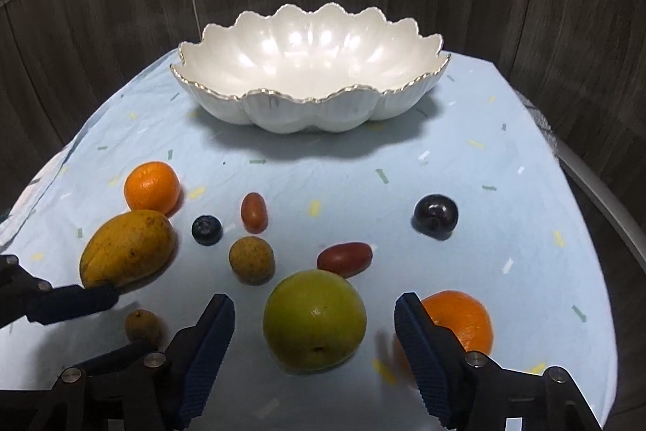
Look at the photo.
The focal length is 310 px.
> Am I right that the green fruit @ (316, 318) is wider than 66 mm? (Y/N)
N.
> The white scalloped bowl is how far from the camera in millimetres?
353 mm.
